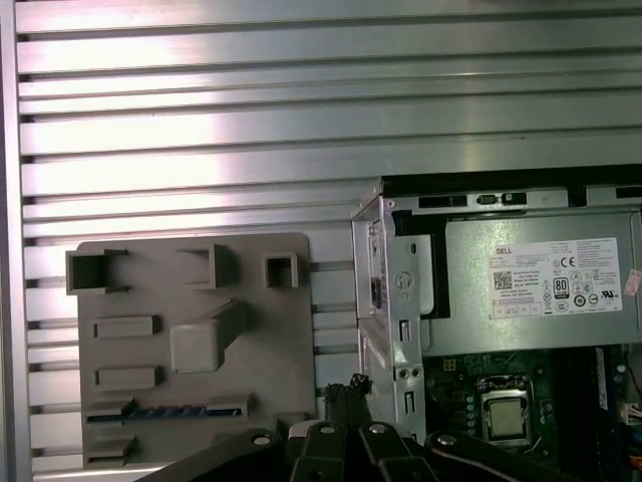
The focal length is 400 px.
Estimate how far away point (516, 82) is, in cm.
39.2
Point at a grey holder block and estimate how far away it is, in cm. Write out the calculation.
Pixel: (199, 343)
Endpoints: (199, 319), (221, 366)
Size in the image = √((221 - 199)² + (366 - 319)²) = 52 px
True size ≈ 3.1 cm
Depth = focal length × true size / size in the image = 400 × 3.1 / 52 = 23.8 cm
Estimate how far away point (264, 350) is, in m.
0.373
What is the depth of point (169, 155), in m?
0.383
